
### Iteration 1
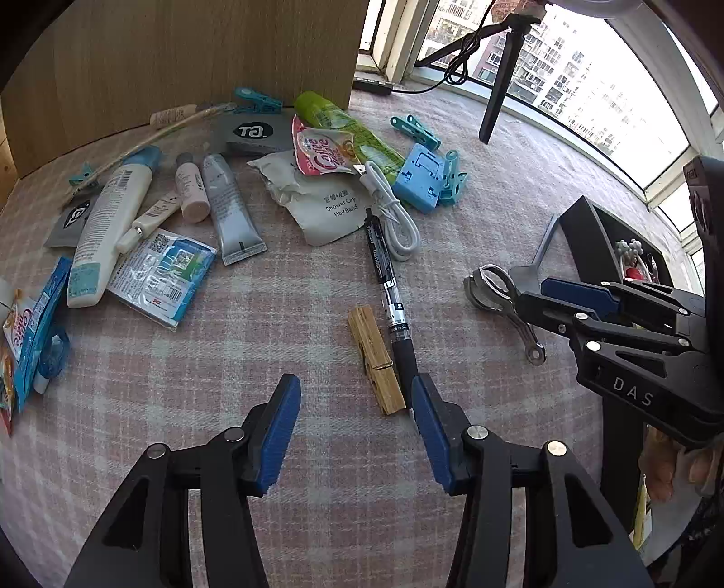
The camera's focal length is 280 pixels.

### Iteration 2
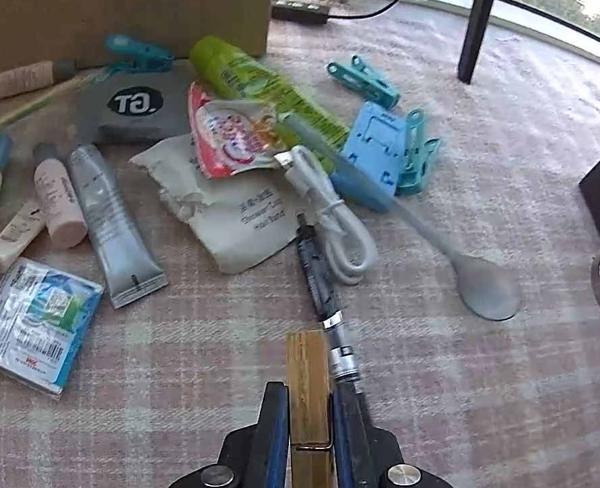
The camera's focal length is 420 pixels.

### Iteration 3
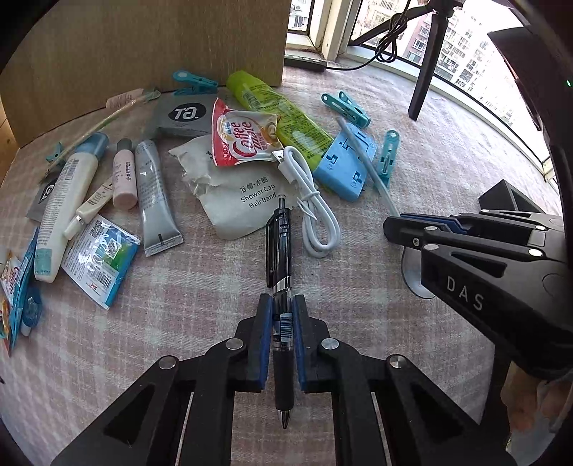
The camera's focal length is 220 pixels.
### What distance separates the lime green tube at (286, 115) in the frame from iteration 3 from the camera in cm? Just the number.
16.8

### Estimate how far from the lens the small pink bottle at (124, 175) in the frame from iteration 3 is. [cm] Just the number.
12.7

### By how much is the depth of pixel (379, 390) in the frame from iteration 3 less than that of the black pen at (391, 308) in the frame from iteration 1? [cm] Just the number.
10.5

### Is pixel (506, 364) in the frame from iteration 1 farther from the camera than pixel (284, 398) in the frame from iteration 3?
yes

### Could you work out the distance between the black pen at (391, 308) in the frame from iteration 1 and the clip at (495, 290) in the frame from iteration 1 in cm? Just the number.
8.6

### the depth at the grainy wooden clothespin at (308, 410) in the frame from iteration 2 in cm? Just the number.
11.3

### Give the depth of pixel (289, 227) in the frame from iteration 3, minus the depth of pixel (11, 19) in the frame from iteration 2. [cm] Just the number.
-8.0

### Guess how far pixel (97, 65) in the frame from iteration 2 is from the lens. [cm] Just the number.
26.5

